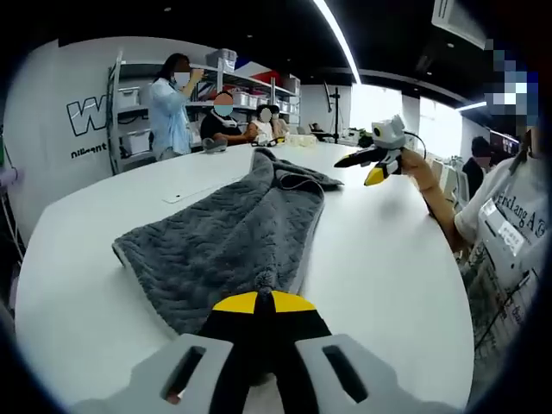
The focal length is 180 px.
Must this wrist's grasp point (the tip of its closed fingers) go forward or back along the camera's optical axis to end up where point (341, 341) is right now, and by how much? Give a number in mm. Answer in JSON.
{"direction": "back", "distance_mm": 71}

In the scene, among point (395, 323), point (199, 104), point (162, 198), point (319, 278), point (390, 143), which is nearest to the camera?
point (395, 323)

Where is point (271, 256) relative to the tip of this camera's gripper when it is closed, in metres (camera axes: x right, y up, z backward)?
(0.003, 0.002, -0.057)

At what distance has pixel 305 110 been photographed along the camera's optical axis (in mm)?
5559

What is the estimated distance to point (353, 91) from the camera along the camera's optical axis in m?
4.57

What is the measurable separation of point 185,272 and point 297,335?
0.414 ft

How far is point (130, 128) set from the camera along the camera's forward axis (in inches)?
67.55

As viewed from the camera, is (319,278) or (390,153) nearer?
(319,278)

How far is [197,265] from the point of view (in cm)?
17.1

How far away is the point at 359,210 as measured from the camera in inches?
13.91

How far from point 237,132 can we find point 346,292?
178.3 centimetres

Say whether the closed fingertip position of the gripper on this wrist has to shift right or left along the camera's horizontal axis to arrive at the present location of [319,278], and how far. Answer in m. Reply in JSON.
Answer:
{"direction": "right", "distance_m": 0.059}

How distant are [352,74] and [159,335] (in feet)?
20.81

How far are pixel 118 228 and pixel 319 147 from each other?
4.622 feet

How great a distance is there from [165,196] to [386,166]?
50.7cm

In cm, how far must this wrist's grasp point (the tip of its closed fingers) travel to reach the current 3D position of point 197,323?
6.7

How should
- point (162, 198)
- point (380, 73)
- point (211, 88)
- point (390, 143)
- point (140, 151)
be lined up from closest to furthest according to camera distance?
point (390, 143) < point (162, 198) < point (140, 151) < point (211, 88) < point (380, 73)

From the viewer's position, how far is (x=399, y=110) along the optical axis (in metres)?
4.00

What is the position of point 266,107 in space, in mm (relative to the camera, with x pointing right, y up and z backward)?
(-60, 1431, -2279)

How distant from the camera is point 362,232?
10.91 inches

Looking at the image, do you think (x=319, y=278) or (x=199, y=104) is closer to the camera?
(x=319, y=278)

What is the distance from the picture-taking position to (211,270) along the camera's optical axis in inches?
5.99

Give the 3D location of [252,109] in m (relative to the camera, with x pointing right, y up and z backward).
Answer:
(-0.343, 1.904, -3.087)

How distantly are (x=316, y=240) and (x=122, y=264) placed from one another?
11.34 inches

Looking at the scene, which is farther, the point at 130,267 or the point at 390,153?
the point at 390,153

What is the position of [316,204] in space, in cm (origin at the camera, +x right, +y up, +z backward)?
(8.8, 0.8, -33.6)

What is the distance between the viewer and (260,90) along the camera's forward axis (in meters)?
3.63
